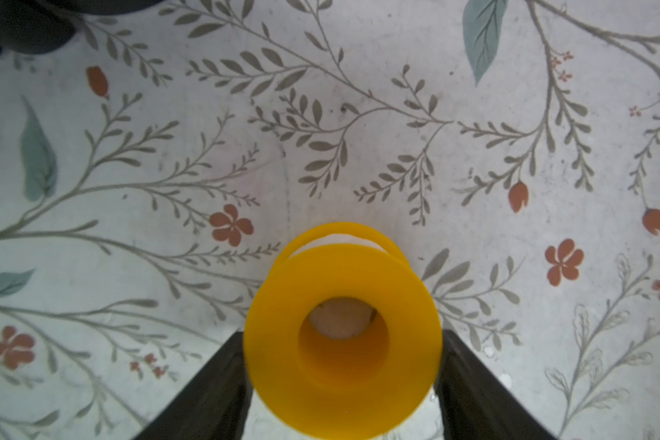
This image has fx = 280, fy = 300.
(1) What's the straight-line gap from fingertip to the yellow spool seen at (360, 395)?
Solution: 0.7 in
